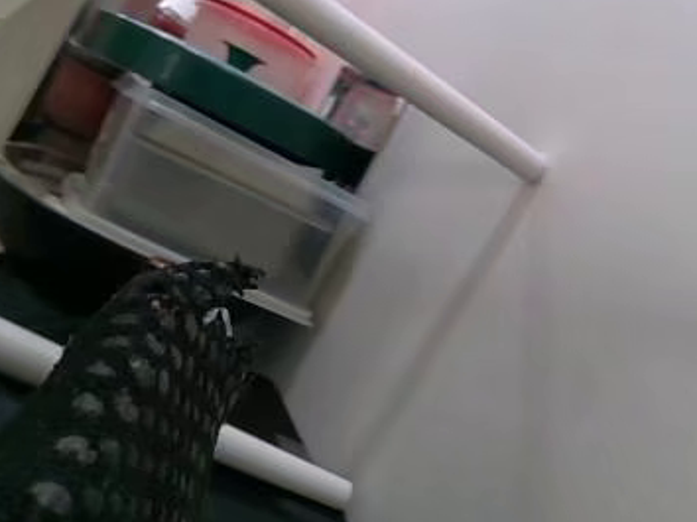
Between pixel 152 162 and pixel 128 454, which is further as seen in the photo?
pixel 152 162

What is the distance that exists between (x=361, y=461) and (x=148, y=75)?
0.458 meters

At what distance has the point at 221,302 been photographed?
0.095m

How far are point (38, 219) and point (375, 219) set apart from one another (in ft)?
1.167

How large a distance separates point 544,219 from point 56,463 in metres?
0.645

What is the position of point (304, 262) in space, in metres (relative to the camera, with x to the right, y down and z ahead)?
(-0.049, 0.002, 0.916)

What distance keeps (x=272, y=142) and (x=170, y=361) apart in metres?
0.823

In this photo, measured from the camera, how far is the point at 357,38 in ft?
2.139

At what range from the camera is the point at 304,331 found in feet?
3.081

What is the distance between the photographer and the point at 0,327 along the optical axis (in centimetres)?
63.5

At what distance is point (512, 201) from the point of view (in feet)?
2.368

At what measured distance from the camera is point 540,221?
68.1cm

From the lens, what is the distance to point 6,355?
635 millimetres

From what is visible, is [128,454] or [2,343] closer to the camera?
[128,454]

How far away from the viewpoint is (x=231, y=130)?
0.864 meters

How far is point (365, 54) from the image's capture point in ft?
2.156

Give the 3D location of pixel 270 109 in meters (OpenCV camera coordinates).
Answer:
(-0.084, -0.166, 0.878)

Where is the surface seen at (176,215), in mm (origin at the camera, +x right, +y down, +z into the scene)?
(-181, -49, 860)

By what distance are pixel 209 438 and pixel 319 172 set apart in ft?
2.752

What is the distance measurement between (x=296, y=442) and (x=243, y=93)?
0.374m
